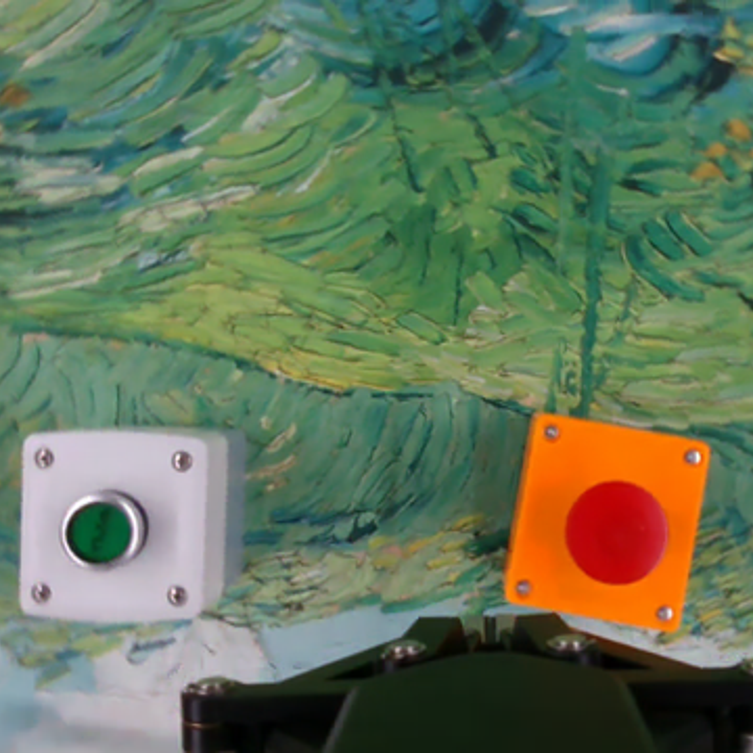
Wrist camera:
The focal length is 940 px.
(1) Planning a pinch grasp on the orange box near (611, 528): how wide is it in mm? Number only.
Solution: 73
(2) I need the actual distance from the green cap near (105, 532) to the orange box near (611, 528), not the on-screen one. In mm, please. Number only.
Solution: 193
